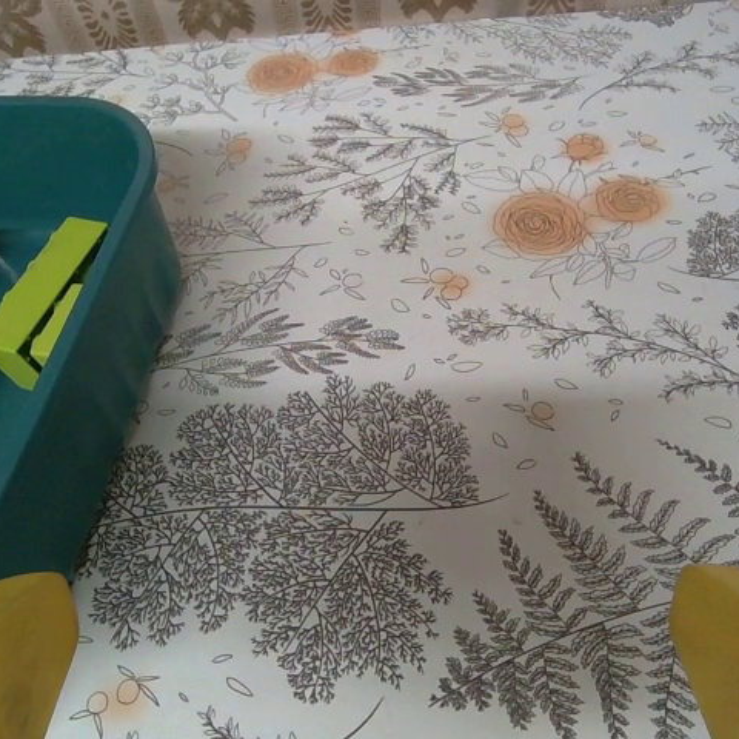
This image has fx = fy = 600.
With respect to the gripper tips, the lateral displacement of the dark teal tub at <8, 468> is 0.087 metres left.
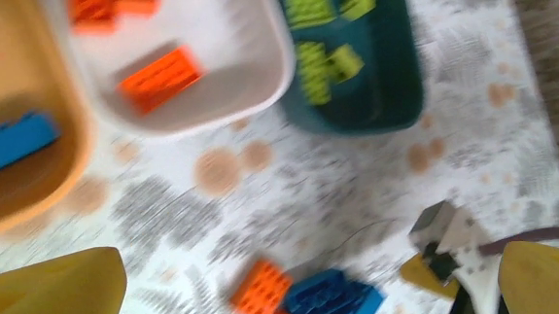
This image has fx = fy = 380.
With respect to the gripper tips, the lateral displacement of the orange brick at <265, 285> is 0.036 metres left.
